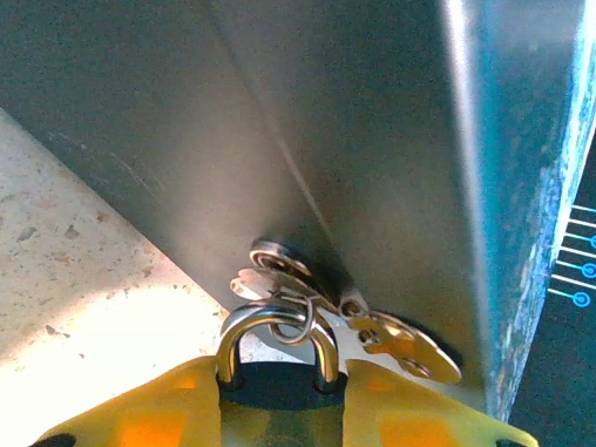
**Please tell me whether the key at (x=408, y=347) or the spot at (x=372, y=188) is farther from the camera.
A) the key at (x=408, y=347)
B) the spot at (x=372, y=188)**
A) the key at (x=408, y=347)

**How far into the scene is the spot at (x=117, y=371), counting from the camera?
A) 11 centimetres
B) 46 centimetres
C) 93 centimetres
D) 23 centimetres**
A) 11 centimetres

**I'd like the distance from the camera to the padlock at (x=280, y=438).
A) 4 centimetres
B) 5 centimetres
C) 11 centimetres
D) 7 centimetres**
D) 7 centimetres

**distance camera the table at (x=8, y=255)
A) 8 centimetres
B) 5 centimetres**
A) 8 centimetres

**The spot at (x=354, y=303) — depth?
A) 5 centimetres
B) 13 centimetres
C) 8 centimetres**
C) 8 centimetres

